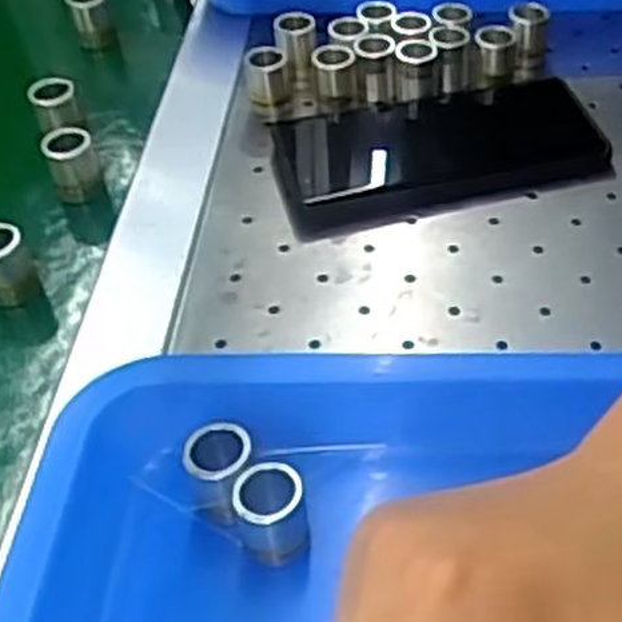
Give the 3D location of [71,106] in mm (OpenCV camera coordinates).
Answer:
(-123, -108, 522)

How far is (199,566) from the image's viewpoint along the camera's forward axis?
0.34 m

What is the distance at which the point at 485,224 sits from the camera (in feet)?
1.47

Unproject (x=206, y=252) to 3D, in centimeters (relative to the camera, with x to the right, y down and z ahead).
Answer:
(-4.6, -2.7, 44.9)

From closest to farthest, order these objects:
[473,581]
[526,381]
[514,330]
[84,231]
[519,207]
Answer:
[473,581] → [526,381] → [514,330] → [519,207] → [84,231]

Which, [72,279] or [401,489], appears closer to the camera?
[401,489]

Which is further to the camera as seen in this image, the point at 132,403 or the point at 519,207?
the point at 519,207

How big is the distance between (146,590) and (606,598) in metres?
0.20

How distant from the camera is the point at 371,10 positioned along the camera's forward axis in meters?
0.54

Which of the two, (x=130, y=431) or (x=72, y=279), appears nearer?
(x=130, y=431)

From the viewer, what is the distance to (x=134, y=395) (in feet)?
1.17

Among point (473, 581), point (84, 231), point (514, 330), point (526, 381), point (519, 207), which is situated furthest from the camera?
point (84, 231)

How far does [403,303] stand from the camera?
41.7 centimetres

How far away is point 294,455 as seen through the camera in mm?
355

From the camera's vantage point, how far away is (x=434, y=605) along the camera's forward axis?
0.548ft

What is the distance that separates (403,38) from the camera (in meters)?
0.51

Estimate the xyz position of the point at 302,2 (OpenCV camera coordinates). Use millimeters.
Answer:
(-4, -179, 556)

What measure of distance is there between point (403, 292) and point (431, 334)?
28mm

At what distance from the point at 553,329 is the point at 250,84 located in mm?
216

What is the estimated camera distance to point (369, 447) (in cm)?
35.5

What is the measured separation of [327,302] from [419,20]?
195 mm

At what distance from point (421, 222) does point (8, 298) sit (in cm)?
18.7

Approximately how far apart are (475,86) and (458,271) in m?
0.14
